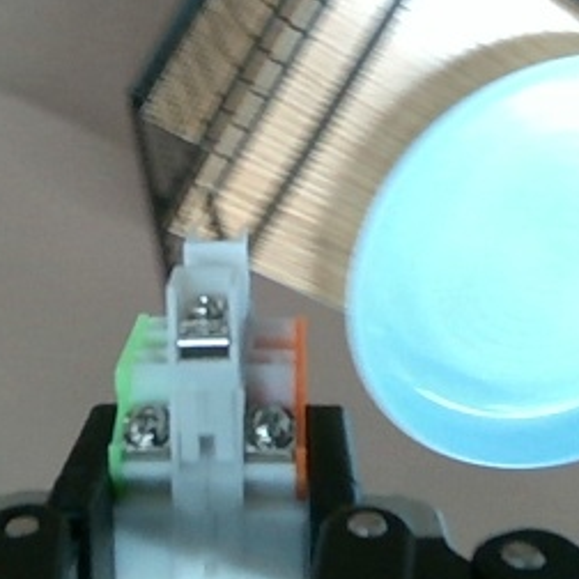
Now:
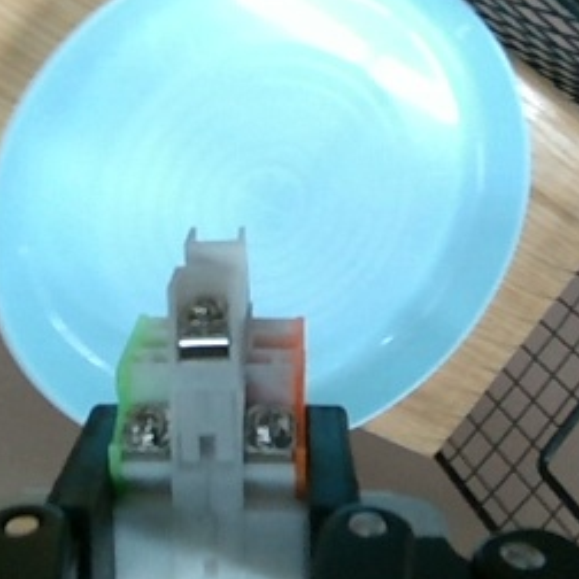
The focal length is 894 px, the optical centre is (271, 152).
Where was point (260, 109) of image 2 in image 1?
[550, 184]
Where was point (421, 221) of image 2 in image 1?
out of view
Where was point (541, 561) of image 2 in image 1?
on the gripper
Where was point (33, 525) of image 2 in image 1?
on the gripper
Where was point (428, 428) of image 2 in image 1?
out of view
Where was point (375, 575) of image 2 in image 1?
on the gripper
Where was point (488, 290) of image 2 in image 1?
out of view
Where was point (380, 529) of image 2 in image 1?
on the gripper
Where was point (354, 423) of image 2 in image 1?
out of view
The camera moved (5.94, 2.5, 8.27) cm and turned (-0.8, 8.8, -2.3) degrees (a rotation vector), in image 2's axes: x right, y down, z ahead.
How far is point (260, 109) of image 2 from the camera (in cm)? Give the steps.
In image 1: (550, 184)
Lens distortion: small
Corrected for the turn = (550, 184) rotated by (0.8, -8.8, 2.3) degrees = (404, 179)
Parallax in x = 404 - 260 = 144 px
Pixels from centre = 404 - 271 = 133 px
Depth = (focal length × move right - pixels from centre × move ahead) / parallax = (894 × 5.94 - 133 × 8.27) / 144 = (5310.36 - 1099.91) / 144 = 4210.45 / 144 = 29.2 cm
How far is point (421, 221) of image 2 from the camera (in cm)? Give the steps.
In image 1: out of view, so can't triangulate
Depth ≈ 32.3 cm
